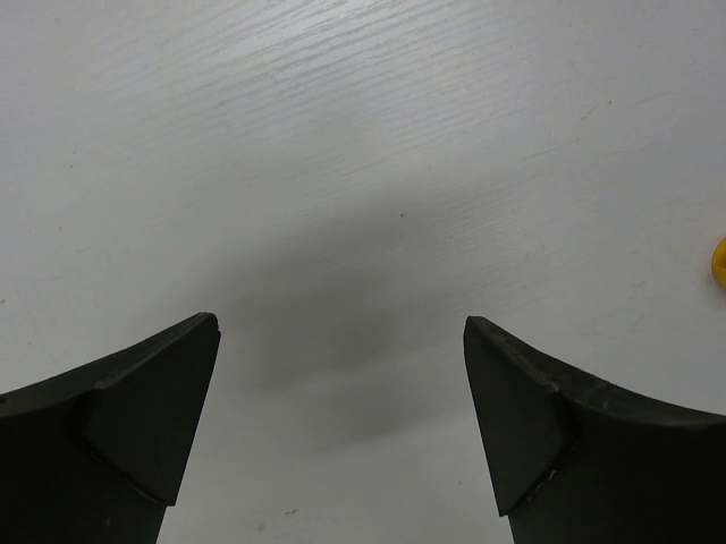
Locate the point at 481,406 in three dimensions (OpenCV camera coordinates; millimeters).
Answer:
(37, 37, 128)

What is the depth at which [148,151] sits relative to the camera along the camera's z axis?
0.209 m

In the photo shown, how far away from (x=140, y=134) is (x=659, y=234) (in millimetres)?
264

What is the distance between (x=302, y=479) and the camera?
27.2 centimetres

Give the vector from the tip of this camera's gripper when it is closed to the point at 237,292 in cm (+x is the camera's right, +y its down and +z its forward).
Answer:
(-5.6, -0.8, 8.3)

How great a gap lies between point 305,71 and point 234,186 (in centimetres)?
6.3

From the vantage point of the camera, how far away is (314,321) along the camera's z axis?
0.783ft

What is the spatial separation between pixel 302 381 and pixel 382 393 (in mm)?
46

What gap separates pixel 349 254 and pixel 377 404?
9.1cm

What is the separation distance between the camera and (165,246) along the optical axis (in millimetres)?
223

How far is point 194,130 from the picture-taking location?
0.678 ft

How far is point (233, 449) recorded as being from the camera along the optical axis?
10.35 inches

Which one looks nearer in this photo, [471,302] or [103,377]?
[103,377]

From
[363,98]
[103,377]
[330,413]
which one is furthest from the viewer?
[330,413]

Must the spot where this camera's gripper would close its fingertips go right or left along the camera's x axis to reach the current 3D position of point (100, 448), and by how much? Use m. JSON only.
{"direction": "left", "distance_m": 0.043}

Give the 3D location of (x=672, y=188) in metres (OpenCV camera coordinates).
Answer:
(0.161, -0.044, 0.223)

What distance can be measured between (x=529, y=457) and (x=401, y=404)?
0.168 m

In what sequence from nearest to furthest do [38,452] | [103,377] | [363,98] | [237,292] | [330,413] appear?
[38,452]
[103,377]
[363,98]
[237,292]
[330,413]

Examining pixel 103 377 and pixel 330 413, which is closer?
pixel 103 377

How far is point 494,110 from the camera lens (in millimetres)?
208

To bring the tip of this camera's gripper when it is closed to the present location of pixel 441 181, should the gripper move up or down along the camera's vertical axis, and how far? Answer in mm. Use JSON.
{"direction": "up", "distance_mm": 63}

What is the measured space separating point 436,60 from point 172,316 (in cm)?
18.2

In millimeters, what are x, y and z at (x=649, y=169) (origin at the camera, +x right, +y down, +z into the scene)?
(147, -53, 220)

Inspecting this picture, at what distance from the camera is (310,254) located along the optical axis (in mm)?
227

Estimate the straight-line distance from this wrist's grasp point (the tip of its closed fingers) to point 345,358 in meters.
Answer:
0.101

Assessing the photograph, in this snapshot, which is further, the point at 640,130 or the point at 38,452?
the point at 640,130

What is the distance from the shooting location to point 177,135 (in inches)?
8.16
